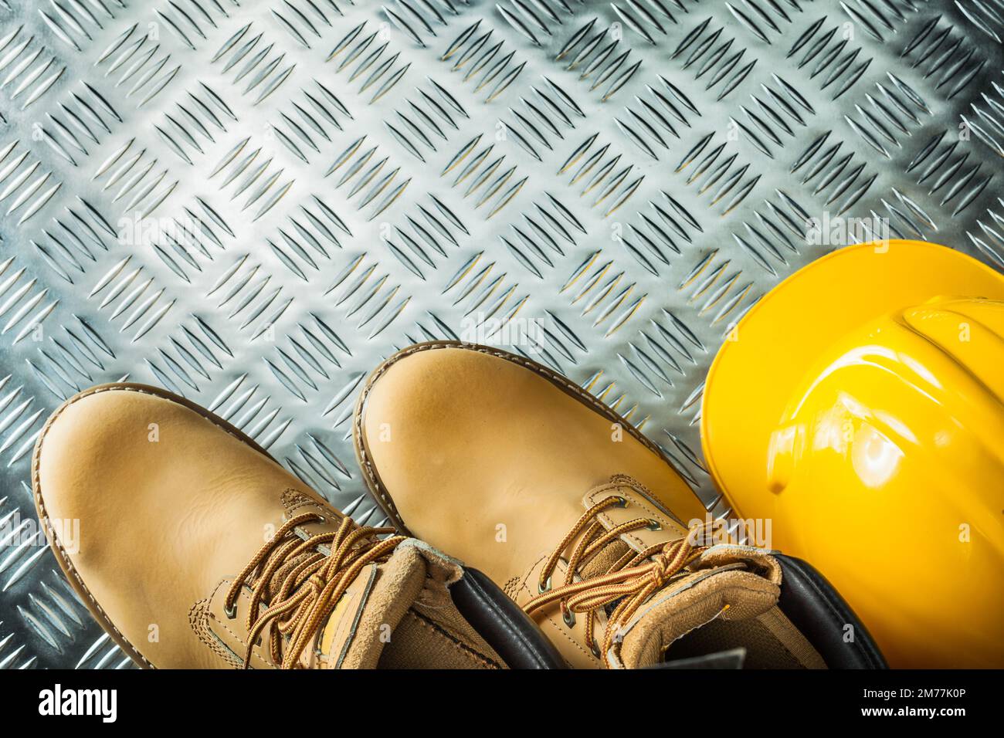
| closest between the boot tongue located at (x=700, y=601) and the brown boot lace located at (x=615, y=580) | The boot tongue |
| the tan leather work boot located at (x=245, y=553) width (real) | 101 mm |
